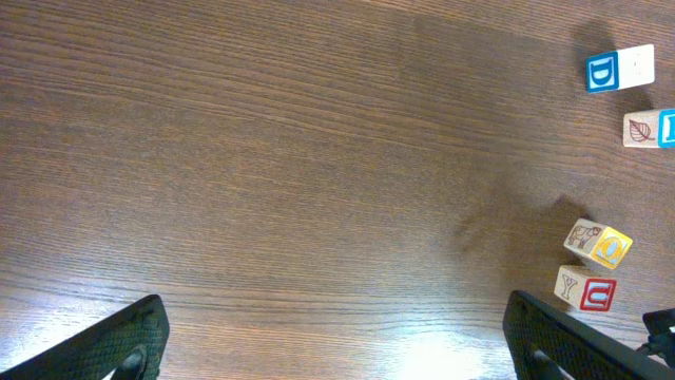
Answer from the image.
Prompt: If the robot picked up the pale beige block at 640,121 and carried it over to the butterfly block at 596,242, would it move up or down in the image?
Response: down

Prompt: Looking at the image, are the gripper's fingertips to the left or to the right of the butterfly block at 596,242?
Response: left

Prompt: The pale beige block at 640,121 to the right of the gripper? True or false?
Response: true

